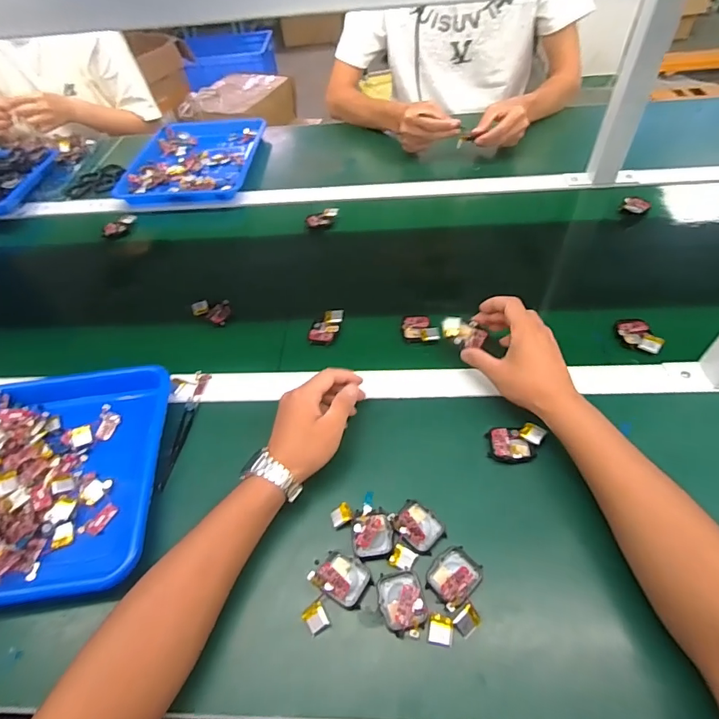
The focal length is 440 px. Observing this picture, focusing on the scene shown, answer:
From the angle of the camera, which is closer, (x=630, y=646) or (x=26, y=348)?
(x=630, y=646)

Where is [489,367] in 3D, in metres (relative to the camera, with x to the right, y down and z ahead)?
(0.140, 0.008, 0.478)

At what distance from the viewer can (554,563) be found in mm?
397

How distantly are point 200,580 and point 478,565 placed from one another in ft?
0.784

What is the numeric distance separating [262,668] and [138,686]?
94 millimetres

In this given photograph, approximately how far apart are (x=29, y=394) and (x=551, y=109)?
105.0cm

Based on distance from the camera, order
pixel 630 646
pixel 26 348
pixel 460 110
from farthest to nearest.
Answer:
pixel 26 348, pixel 460 110, pixel 630 646

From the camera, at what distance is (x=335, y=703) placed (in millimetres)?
351

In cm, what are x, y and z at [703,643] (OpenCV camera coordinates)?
(24.4, 20.1, 31.3)

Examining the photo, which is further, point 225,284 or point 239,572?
point 225,284

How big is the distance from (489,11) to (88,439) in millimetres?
1040

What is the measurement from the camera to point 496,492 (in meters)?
0.442

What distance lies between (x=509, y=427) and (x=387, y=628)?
23.0 centimetres

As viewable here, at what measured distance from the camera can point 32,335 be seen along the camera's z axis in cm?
161.9

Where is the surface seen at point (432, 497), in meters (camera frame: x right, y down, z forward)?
(0.074, 0.140, 0.448)

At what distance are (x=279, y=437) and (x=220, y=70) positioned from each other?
259.3 centimetres

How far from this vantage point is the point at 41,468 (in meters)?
0.466

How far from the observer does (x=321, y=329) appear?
1.926ft

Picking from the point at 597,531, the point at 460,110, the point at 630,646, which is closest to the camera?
the point at 630,646

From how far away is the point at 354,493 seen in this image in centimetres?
44.9

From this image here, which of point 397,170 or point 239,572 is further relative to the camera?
point 397,170

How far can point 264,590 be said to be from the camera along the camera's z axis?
0.392m

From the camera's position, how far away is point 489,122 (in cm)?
80.9
